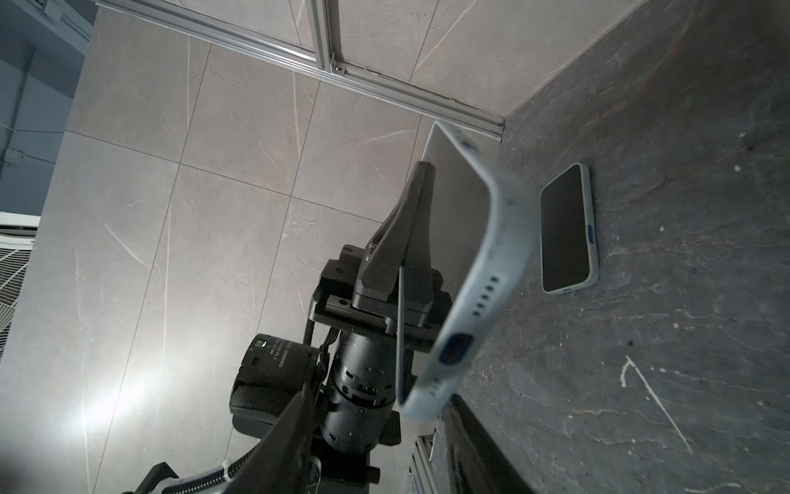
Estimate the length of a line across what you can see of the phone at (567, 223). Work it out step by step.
Real span ~ 15.3 cm
Opposite edges: (564, 171), (571, 291)
Span in pixels = sqrt((571 - 564)**2 + (291 - 171)**2) = 120 px
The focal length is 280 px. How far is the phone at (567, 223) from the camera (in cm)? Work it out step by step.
Depth = focal length * real span / span in pixels = 280 * 15.3 / 120 = 35.7 cm
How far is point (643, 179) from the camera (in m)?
0.272
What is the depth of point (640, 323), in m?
0.243
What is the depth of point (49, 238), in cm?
59.7
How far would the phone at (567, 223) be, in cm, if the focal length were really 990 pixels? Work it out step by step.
Depth = focal length * real span / span in pixels = 990 * 15.3 / 120 = 126.2 cm
